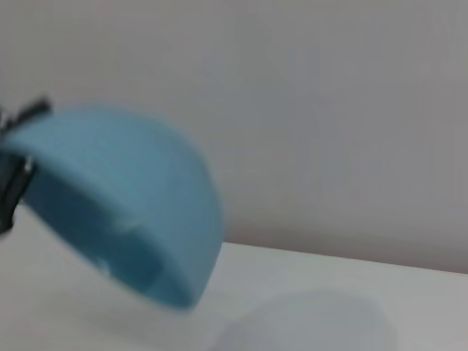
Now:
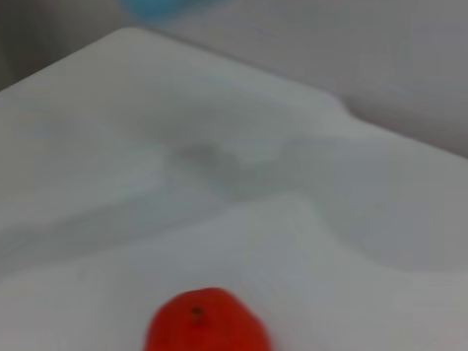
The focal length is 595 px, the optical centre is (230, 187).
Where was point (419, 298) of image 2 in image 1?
out of view
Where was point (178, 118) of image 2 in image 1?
[46, 286]
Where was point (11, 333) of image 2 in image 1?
out of view
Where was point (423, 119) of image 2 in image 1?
[252, 232]
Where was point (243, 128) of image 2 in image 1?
[106, 279]
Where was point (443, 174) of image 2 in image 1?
[274, 271]
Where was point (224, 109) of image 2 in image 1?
[86, 267]
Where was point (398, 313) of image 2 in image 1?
out of view
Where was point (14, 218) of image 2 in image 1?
out of view
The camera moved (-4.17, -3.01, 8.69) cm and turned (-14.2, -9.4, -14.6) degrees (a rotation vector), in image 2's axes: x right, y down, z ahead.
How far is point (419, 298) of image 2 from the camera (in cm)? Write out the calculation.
Match in image 1: out of view, so can't triangulate
Estimated depth ≈ 41.1 cm
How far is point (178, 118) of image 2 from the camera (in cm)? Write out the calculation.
Match in image 1: (46, 286)
Lens distortion: small
Without the rotation = (46, 286) rotated by (14.2, 9.4, 14.6) degrees = (149, 102)
Parallax in x = 149 - 178 = -29 px
Pixels from centre = 149 - 230 = -81 px
Depth = (focal length × move right - pixels from centre × move ahead) / parallax = (595 × (-4.17) - (-81) × 8.69) / (-29) = (-2481.15 - (-703.89)) / (-29) = -1777.26 / (-29) = 61.3 cm
